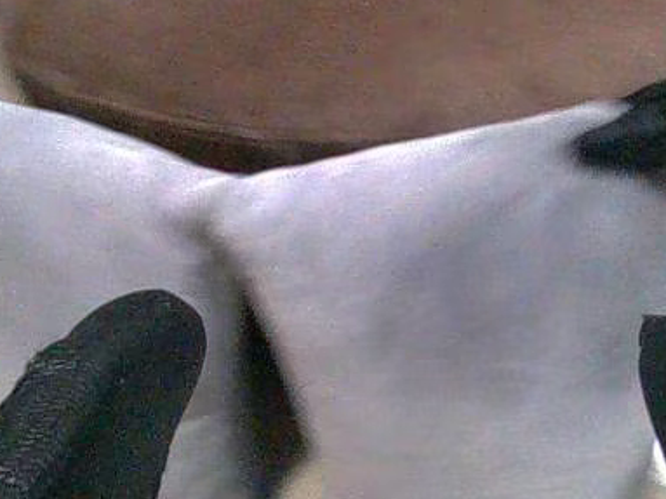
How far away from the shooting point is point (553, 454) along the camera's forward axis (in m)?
0.399

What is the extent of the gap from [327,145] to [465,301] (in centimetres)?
12.9

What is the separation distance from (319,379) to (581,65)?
0.756 feet

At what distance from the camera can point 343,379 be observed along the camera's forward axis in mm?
397

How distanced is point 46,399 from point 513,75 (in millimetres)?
368

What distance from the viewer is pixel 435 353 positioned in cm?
36.7

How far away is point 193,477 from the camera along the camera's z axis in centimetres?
49.2

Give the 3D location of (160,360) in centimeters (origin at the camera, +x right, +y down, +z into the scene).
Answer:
(-2.1, 1.4, 8.7)

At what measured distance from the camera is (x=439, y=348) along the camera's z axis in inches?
14.38

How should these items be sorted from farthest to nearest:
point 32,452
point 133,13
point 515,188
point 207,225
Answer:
point 133,13
point 207,225
point 515,188
point 32,452

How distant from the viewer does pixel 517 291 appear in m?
0.343

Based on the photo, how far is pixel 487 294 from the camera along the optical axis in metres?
0.346

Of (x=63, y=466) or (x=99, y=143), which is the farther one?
(x=99, y=143)

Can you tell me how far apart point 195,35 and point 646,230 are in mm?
285

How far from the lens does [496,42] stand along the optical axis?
0.400 meters

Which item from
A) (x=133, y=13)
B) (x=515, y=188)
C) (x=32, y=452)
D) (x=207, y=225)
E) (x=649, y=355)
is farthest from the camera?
(x=133, y=13)

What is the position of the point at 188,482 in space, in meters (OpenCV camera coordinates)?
(-0.101, 0.164, 0.494)

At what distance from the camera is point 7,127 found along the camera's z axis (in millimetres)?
442

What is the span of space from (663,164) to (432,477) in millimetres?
225

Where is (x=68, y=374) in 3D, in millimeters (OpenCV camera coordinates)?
(-27, 13, 73)

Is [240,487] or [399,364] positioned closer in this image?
[399,364]

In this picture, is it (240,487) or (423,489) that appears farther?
(240,487)

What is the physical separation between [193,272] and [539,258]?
19.0 centimetres
